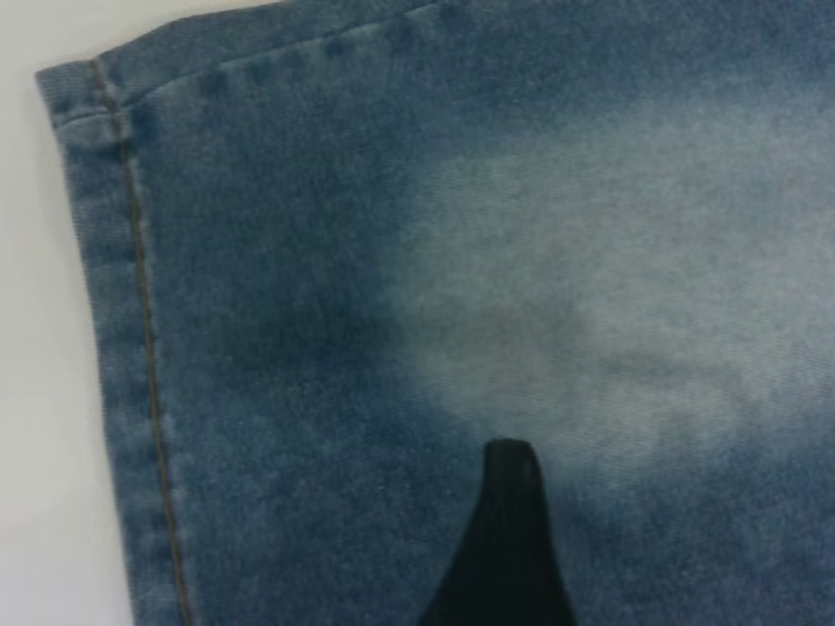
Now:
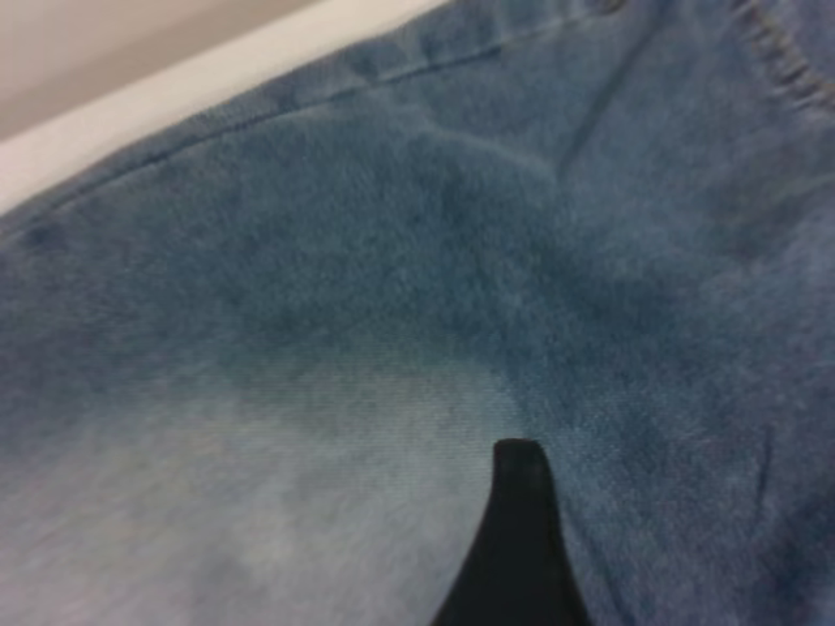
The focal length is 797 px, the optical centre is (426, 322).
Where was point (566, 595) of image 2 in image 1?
on the gripper
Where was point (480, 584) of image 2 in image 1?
on the gripper
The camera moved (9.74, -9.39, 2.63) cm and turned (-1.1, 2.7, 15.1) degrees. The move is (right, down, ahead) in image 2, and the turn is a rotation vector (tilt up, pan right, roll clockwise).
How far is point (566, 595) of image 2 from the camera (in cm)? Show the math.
Match in image 1: it moves with the camera, so can't triangulate
Depth ≈ 8.4 cm
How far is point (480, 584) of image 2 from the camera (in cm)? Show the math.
Match in image 1: it moves with the camera, so can't triangulate
Depth ≈ 8.6 cm
